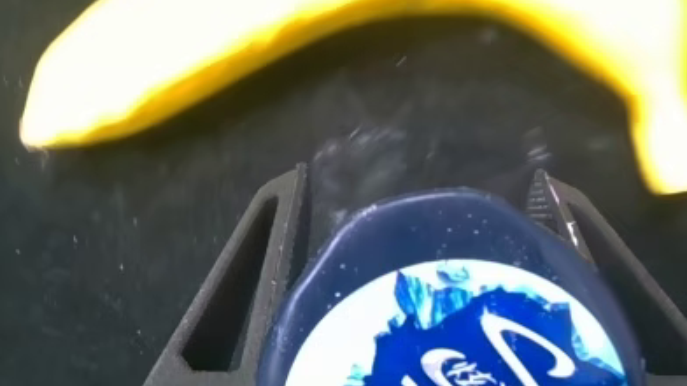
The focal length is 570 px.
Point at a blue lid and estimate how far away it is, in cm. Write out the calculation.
Location: (451, 372)
Edge pixels: (263, 351), (639, 358)
Size in pixels = √((639 - 263)² + (358 - 351)²) = 376 px
Actual size ≈ 4.3 cm
Depth = focal length · actual size / size in pixels = 570 · 4.3 / 376 = 6.5 cm
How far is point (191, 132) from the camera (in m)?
0.172
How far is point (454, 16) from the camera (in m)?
0.163
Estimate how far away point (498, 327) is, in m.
0.062
